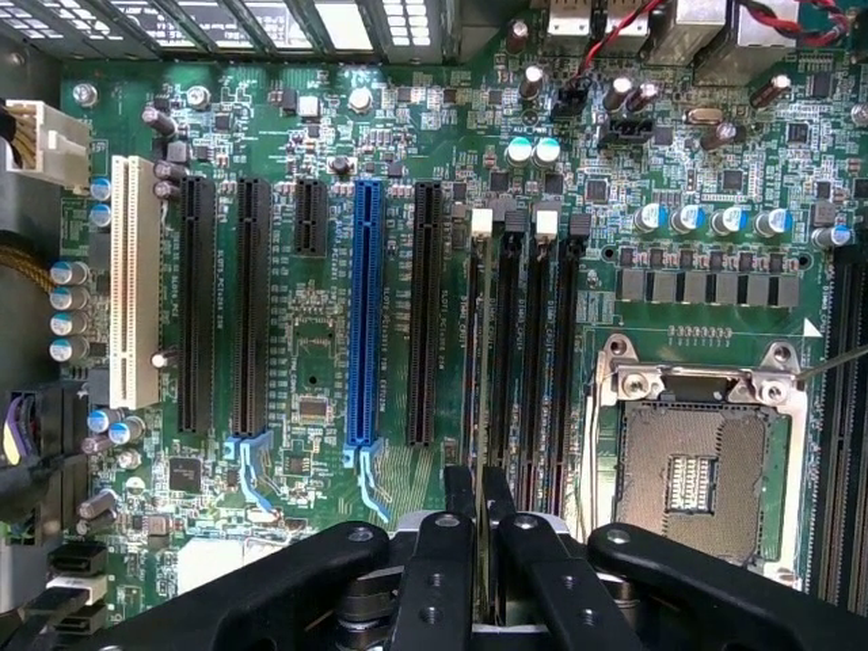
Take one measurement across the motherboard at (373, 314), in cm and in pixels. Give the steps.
Actual size ≈ 26.7 cm
Opposite edges: (68, 329), (831, 293)
Apparent size = sqrt((831 - 68)^2 + (329 - 293)^2) = 764 px
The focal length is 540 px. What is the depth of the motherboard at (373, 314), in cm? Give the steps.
Distance = focal length * actual size / apparent size = 540 * 26.7 / 764 = 18.9 cm
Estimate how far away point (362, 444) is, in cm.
18.2
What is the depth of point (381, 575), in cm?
9.9
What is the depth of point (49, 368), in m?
0.193
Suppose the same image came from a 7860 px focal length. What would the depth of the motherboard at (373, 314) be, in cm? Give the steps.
Distance = focal length * actual size / apparent size = 7860 * 26.7 / 764 = 274.7 cm
